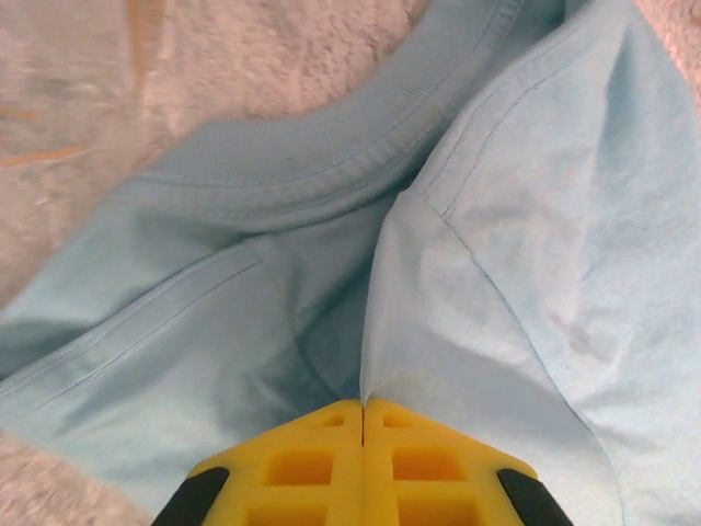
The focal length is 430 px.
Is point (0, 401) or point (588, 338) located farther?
point (588, 338)

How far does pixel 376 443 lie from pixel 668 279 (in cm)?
15.7

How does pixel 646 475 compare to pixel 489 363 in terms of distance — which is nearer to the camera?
pixel 489 363

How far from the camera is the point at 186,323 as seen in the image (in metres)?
0.122

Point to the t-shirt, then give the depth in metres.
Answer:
(526, 220), 0.143 metres

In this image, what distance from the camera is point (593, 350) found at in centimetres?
16.4

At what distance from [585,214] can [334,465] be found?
0.130 metres

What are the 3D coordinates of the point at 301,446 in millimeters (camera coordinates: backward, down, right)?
(-71, 30, -9)

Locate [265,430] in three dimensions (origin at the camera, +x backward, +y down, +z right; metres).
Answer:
(-0.132, 0.051, -0.028)

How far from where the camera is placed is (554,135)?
14.1cm

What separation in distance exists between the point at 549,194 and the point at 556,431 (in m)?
0.091

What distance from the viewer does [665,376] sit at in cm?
17.7

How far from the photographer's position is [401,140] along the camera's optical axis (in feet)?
0.430

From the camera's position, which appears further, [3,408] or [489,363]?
[489,363]

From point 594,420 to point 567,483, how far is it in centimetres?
2.8

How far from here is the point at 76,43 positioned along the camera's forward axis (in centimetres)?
11.0

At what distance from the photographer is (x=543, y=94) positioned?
0.137 m

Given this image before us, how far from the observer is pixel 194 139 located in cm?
12.1
